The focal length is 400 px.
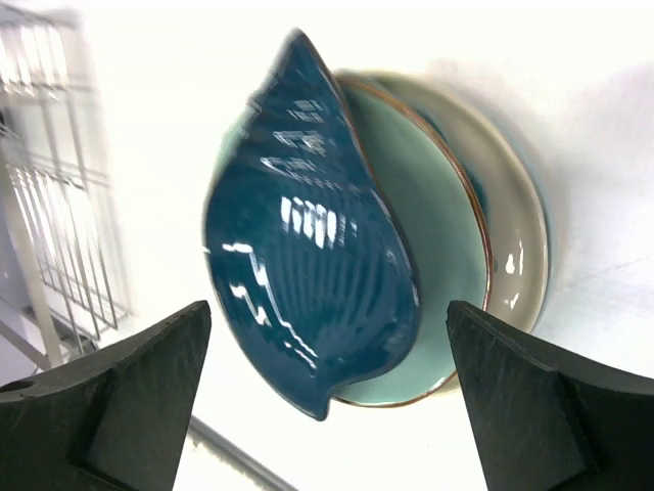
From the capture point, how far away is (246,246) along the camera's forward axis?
0.252m

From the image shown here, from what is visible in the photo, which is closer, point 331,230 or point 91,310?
point 331,230

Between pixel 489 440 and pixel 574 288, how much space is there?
0.149 meters

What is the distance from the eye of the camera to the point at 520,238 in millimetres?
204

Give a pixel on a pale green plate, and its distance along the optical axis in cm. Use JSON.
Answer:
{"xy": [439, 235], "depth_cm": 19.1}

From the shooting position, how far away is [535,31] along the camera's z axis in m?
0.197

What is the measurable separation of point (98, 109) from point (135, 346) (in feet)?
1.433

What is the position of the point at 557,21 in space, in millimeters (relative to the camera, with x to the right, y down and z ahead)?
(108, -109, 191)

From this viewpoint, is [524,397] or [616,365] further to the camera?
[616,365]

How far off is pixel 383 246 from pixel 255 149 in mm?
94

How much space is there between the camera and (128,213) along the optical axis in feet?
1.547

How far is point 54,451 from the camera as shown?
0.066 m

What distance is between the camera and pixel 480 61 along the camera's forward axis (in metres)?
0.214

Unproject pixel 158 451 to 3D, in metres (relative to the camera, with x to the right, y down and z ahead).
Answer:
(-0.045, 0.053, 0.104)

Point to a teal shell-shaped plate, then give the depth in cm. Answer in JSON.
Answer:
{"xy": [308, 226], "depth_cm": 21.7}

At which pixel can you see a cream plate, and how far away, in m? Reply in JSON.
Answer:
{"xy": [516, 247], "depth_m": 0.207}

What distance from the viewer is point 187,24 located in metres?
0.326

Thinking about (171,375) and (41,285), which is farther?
(41,285)

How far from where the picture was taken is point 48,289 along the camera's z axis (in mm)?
707

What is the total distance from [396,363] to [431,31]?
0.600 ft
